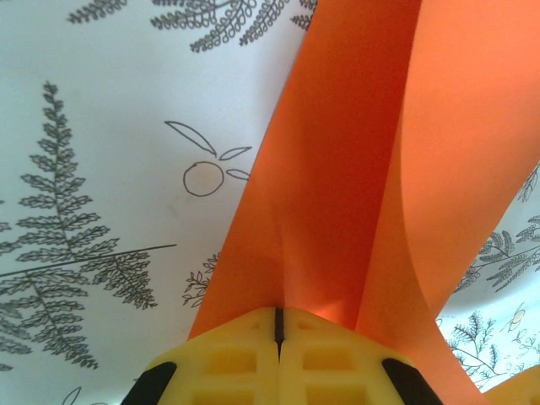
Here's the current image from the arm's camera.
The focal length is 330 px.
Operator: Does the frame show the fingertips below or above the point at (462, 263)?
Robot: Below
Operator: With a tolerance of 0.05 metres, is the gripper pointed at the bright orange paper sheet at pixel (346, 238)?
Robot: Yep
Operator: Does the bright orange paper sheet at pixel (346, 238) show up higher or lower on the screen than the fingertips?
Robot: Higher
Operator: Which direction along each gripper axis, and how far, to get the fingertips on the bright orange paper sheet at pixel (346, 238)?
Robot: 0.018 metres right; 0.024 metres up; 0.007 metres forward
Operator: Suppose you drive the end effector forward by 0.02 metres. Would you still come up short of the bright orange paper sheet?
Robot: Nope
